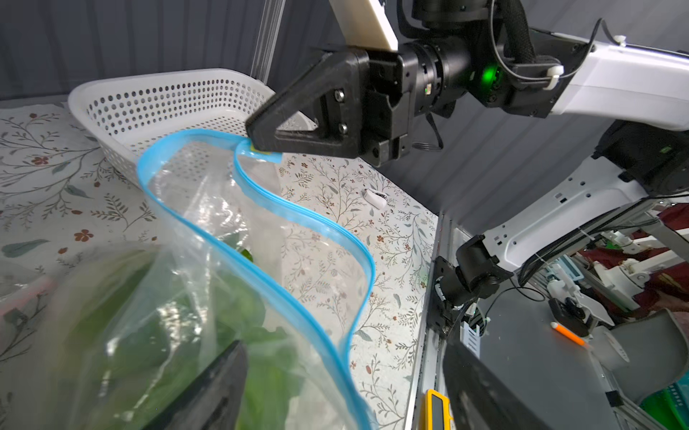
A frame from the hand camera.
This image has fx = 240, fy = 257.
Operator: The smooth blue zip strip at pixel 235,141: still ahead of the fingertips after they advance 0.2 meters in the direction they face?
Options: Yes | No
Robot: No
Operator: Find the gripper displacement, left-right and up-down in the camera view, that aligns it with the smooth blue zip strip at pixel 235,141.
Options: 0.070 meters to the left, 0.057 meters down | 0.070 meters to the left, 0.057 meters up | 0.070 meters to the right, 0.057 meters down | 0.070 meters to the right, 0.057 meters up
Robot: 0.070 meters to the left, 0.057 meters up
